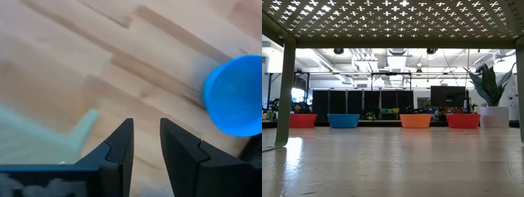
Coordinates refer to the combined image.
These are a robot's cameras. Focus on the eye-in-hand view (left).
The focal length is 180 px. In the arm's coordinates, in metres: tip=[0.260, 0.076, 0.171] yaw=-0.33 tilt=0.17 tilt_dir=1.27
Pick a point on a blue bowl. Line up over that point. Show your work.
Blue bowl: pixel (246, 94)
Where the gripper would land: (141, 86)
Error right in the picture ≈ 0.174 m
Error up in the picture ≈ -0.012 m
Picture right, in the arm's axes = (cos(yaw), sin(yaw)) = (cos(-0.33), sin(-0.33)) = (0.946, -0.324)
Picture up, in the arm's axes = (-sin(yaw), cos(yaw)) = (0.324, 0.946)
Move = error right · picture right + error up · picture up = 0.174 · (0.946, -0.324) + (-0.012) · (0.324, 0.946) = (0.161, -0.068) m
Goal = tip + move = (0.260, 0.076) + (0.161, -0.068) = (0.421, 0.008) m
Distance to move = √(0.161² + (-0.068)²) = 0.175 m
Lined up before the move (within 0.02 m)? 0.175 ≥ 0.02, so no
